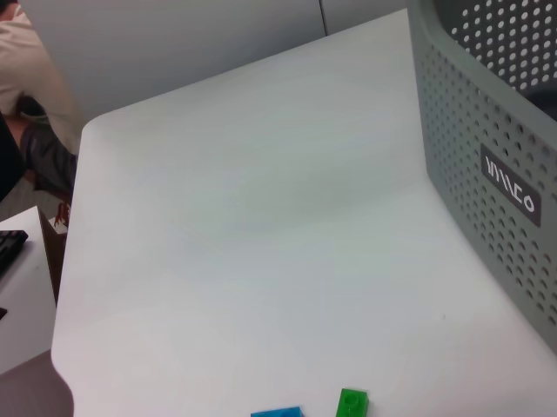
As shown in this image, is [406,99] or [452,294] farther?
[406,99]

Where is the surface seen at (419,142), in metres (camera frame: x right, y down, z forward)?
(0.124, -0.063, 0.483)

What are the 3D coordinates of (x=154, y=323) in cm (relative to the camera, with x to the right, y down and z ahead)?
(-10.0, 8.7, 40.9)

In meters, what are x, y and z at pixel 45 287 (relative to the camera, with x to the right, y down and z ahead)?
(-0.350, 0.113, 0.783)

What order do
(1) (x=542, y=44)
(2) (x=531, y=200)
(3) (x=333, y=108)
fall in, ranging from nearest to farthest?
(2) (x=531, y=200)
(1) (x=542, y=44)
(3) (x=333, y=108)

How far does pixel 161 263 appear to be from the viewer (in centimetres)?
45.7

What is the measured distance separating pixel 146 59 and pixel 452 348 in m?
0.602

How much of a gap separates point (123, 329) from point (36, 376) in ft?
1.236

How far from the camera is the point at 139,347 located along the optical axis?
1.297 ft

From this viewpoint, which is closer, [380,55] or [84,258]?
[84,258]

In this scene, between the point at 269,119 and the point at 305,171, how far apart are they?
0.113m

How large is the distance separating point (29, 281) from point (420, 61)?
68.7cm

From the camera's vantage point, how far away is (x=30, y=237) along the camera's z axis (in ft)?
2.901

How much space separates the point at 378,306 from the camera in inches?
14.42

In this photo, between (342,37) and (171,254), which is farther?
(342,37)

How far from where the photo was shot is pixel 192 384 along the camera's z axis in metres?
0.360

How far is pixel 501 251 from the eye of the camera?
317 mm

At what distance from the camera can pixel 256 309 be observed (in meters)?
0.392

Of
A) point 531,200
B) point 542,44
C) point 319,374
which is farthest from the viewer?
point 542,44

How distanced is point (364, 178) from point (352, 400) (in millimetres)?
212

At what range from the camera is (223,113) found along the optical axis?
2.035ft

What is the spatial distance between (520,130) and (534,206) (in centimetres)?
3.9

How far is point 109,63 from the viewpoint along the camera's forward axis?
757 millimetres
